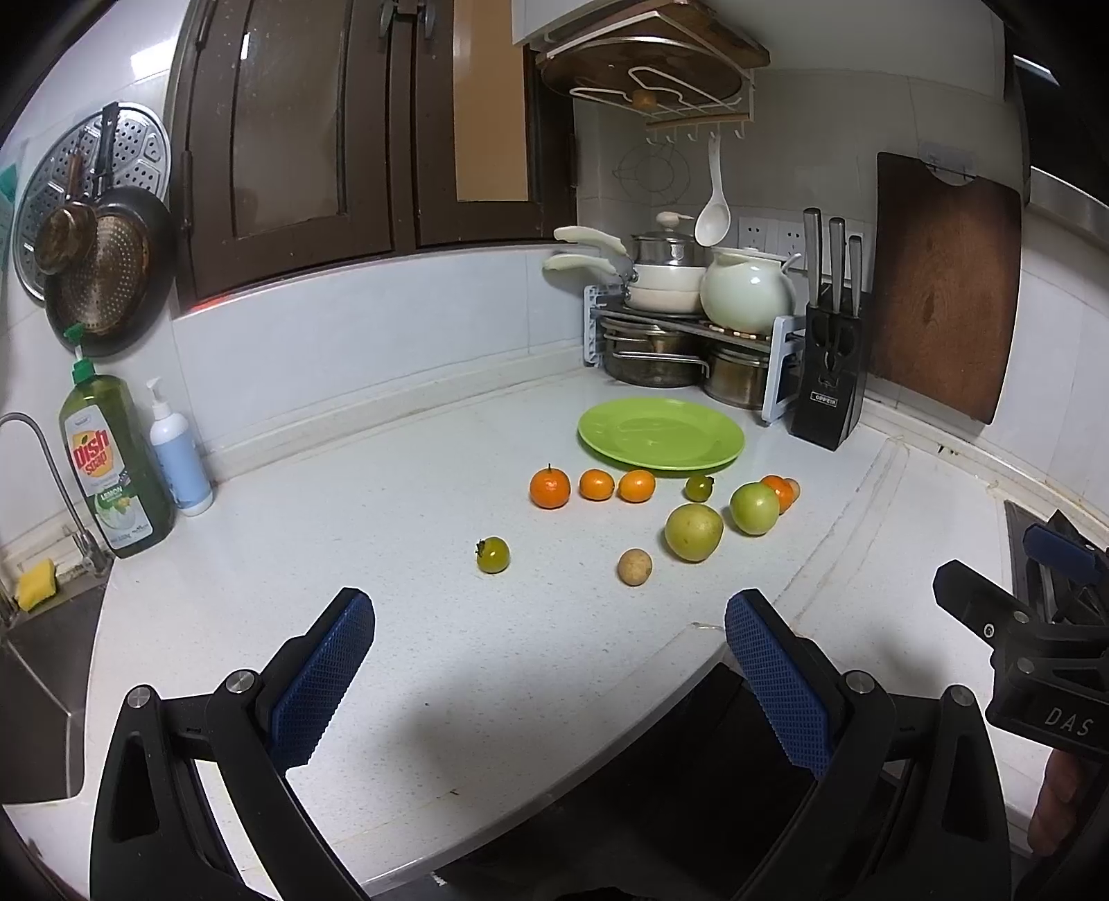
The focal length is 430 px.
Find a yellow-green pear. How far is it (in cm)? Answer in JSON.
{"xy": [694, 531], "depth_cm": 32.6}
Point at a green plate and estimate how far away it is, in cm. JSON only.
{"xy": [660, 434], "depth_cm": 56.1}
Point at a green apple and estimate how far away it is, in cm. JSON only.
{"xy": [754, 509], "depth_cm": 35.2}
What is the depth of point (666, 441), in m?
0.537
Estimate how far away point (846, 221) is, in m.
0.492
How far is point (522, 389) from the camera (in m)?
0.732
